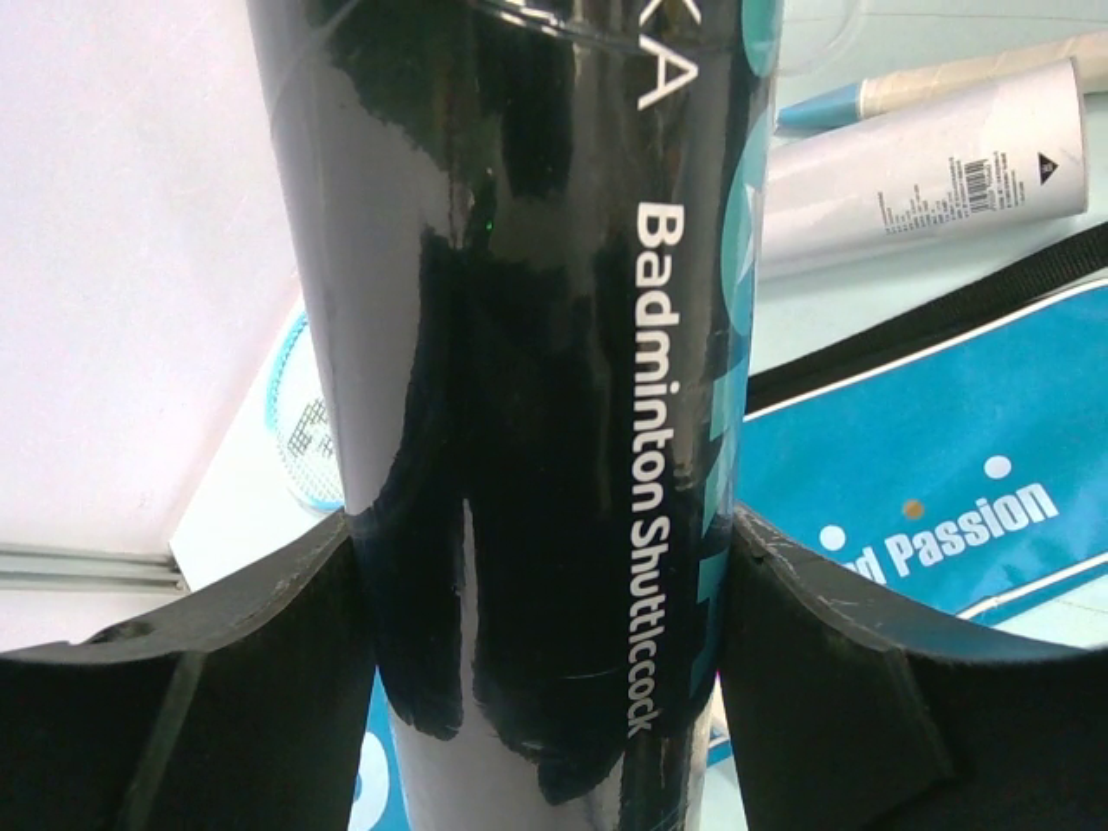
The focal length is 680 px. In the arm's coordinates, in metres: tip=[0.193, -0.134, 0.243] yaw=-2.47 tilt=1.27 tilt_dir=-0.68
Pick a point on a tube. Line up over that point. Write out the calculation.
Tube: pixel (987, 156)
Going straight down, the gripper lands at: (551, 500)
Error right in the image ≈ 0.098 m
Error up in the image ≈ 0.161 m
Image right, in the arm's axes = (cos(yaw), sin(yaw)) = (cos(-2.47), sin(-2.47)) = (-0.783, -0.622)
Image up, in the arm's axes = (-sin(yaw), cos(yaw)) = (0.622, -0.783)
Move = error right * image right + error up * image up = 0.098 * (-0.783, -0.622) + 0.161 * (0.622, -0.783) = (0.023, -0.187) m
Goal = tip + move = (0.193, -0.134) + (0.023, -0.187) = (0.216, -0.321) m
Distance to move = sqrt(0.023^2 + (-0.187)^2) = 0.188 m
Lined up already (within 0.02 m)? 0.188 >= 0.02, so no
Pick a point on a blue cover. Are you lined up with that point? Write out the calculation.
Blue cover: pixel (944, 475)
Going straight down, the gripper lands at: (551, 500)
Error right in the image ≈ 0.056 m
Error up in the image ≈ 0.040 m
Image right, in the arm's axes = (cos(yaw), sin(yaw)) = (cos(-2.47), sin(-2.47)) = (-0.783, -0.622)
Image up, in the arm's axes = (-sin(yaw), cos(yaw)) = (0.622, -0.783)
Move = error right * image right + error up * image up = 0.056 * (-0.783, -0.622) + 0.040 * (0.622, -0.783) = (-0.019, -0.066) m
Goal = tip + move = (0.193, -0.134) + (-0.019, -0.066) = (0.174, -0.200) m
Distance to move = sqrt((-0.019)^2 + (-0.066)^2) = 0.069 m
Lined up (within 0.02 m)? 0.069 >= 0.02, so no
